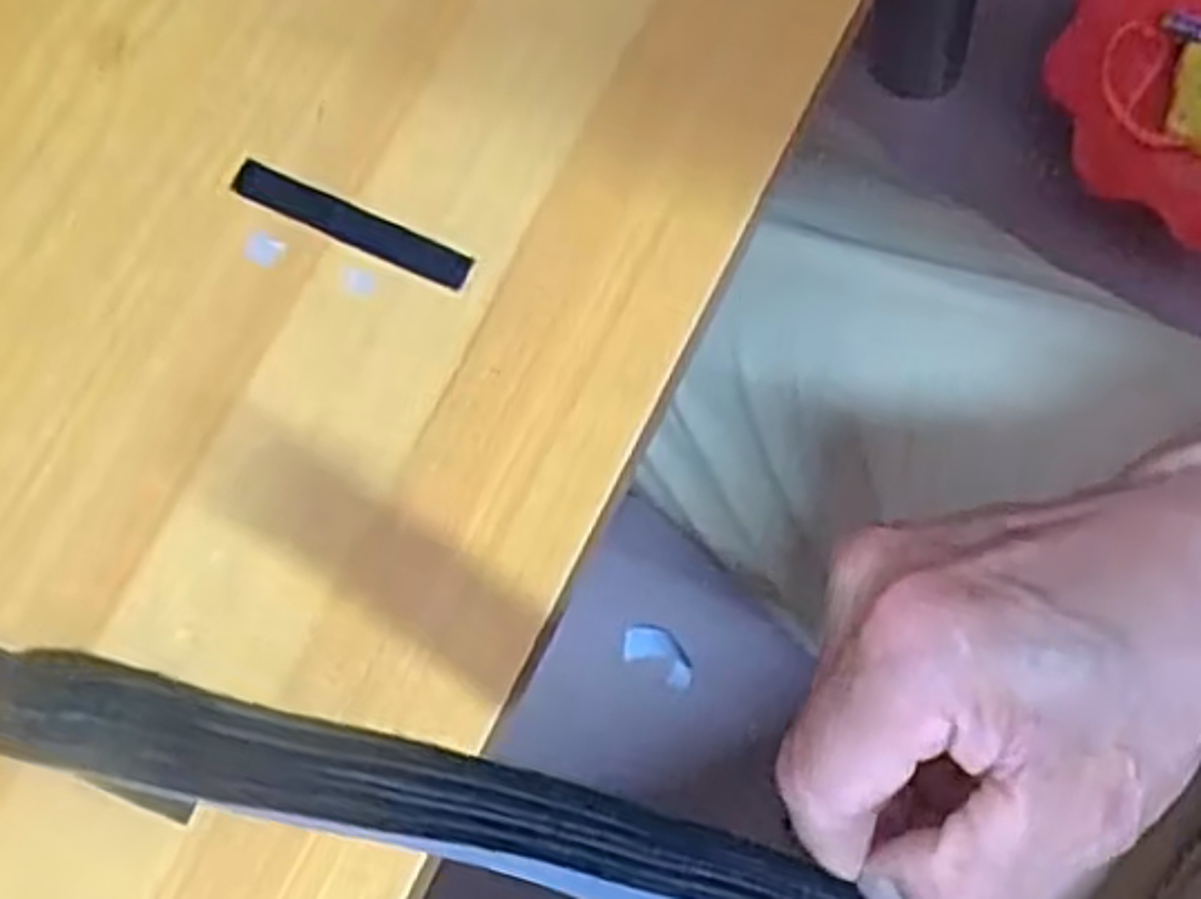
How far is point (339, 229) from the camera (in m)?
0.346
